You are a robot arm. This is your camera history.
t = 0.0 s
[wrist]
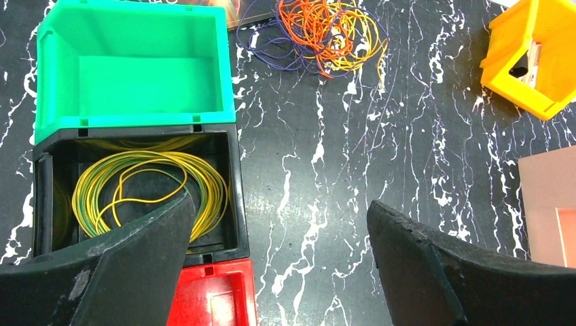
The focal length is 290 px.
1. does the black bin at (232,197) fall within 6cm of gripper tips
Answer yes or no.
no
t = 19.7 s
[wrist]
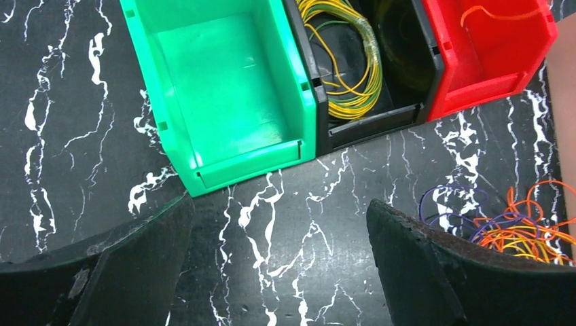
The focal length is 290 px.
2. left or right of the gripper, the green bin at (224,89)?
left
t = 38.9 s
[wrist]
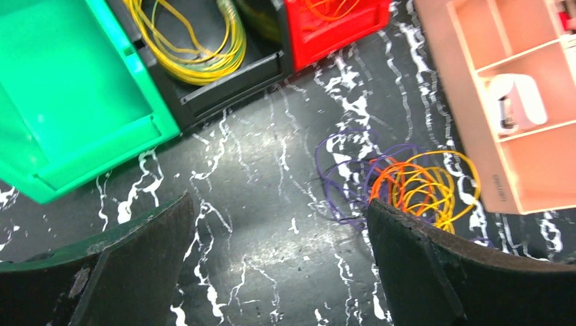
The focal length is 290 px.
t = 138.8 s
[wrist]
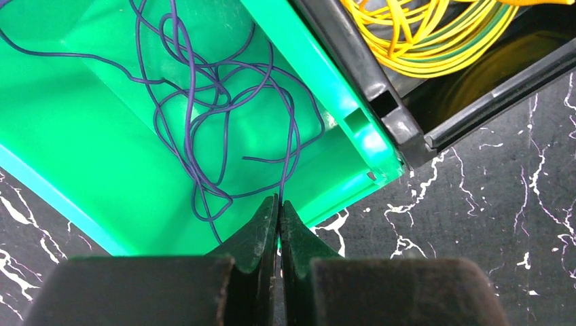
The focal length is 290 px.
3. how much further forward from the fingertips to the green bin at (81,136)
1.8cm
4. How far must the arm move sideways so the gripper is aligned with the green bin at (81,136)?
left 9.4cm
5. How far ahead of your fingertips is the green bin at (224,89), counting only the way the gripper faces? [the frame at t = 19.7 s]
17.1cm
